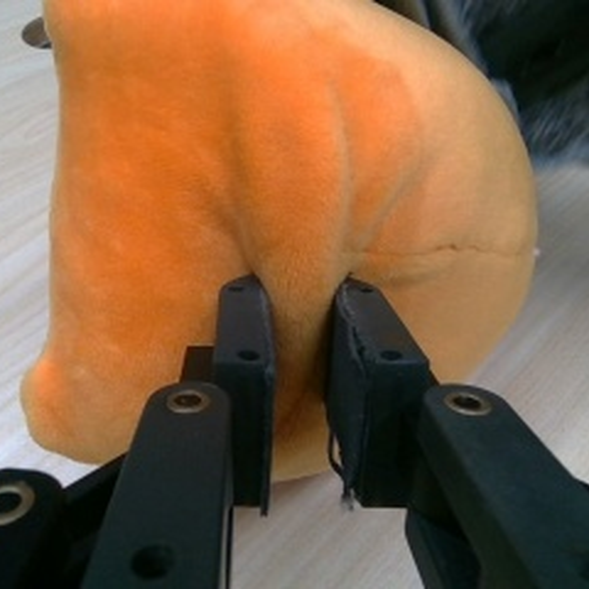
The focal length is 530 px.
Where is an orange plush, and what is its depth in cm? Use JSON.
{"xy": [290, 150], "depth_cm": 9.3}
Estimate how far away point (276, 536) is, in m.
0.15
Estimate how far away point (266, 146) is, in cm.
9.3
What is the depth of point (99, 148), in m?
0.10
